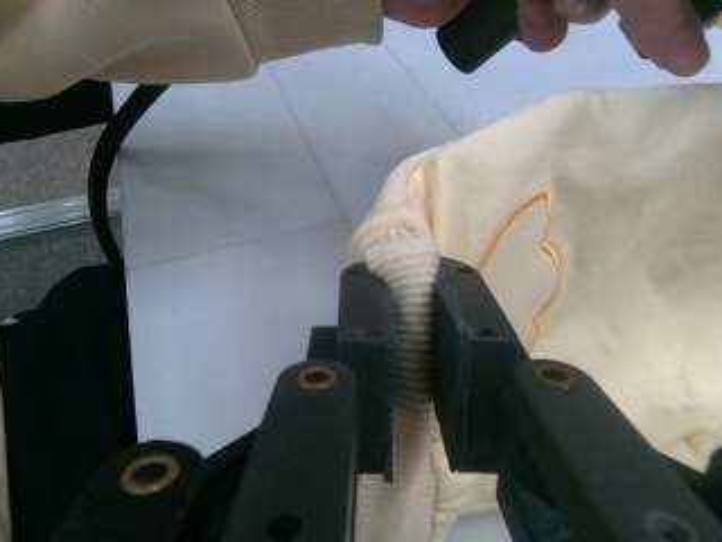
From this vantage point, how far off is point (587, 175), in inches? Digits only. 7.0
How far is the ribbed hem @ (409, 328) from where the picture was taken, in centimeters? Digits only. 9.2
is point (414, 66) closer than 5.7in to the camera No.
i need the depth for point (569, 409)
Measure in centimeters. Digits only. 6.2
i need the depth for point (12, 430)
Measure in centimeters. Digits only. 23.3
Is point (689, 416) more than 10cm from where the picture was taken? Yes.
